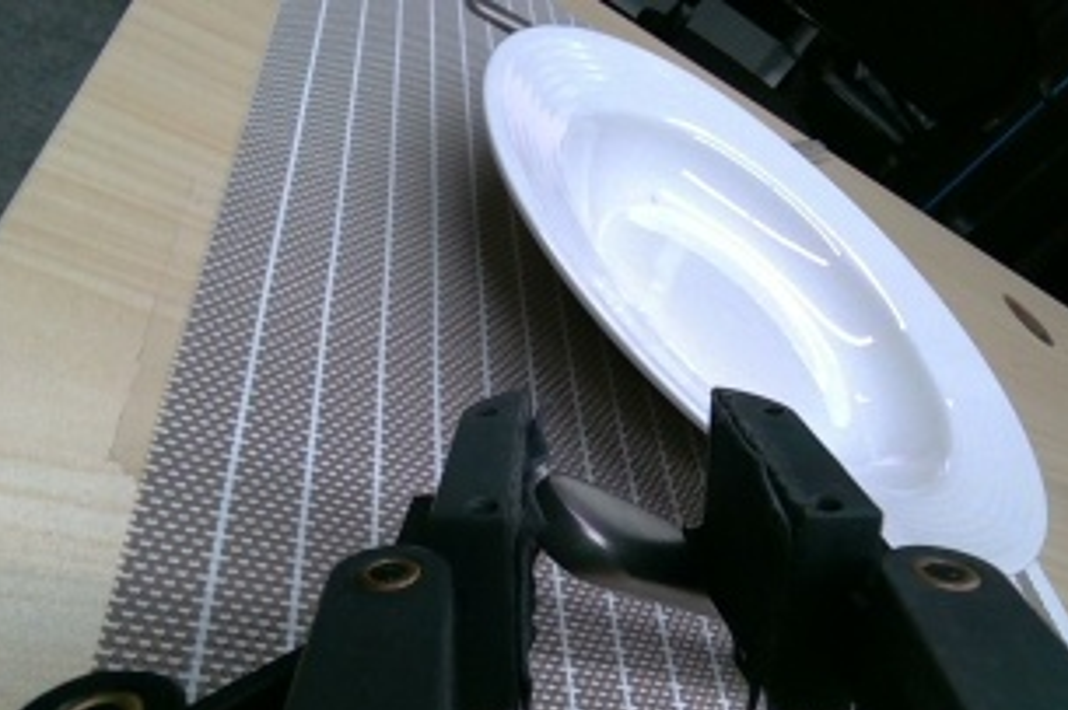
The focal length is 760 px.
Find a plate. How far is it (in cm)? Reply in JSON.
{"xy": [733, 271], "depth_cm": 28.0}
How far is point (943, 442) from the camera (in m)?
0.240
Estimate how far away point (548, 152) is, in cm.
20.6
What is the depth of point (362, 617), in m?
0.063
